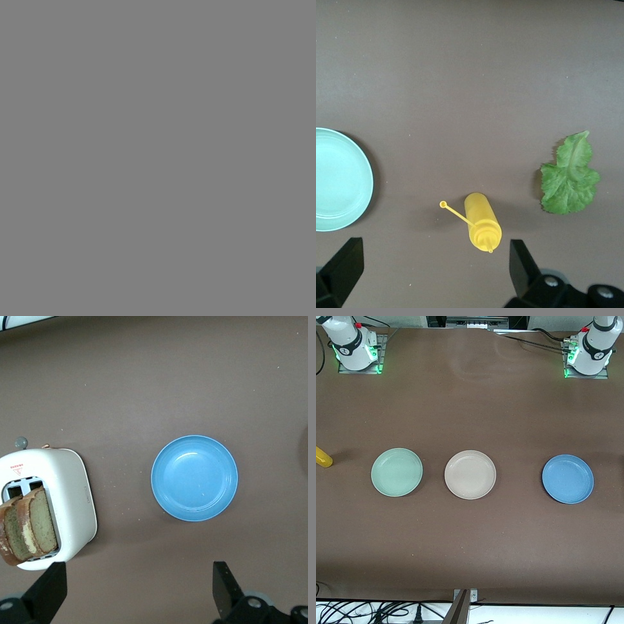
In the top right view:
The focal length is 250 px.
Operator: Measure the sideways offset of the mint-green plate at (317, 180) from the jaws. In mm, please. Digits only. Use signs: + is right.
Robot: -252
Operator: The ruffled green lettuce leaf at (570, 175) closer than 670 millimetres to the fingertips?
Robot: Yes
Operator: How far to the side of the end effector does the yellow mustard bottle at (481, 221) lie? In mm, please. Digits only. Use signs: + is right.
Robot: 51
Operator: After a 100 millimetres push forward along its pointing axis, is the end effector still shy of the yellow mustard bottle at (481, 221)?
Robot: Yes
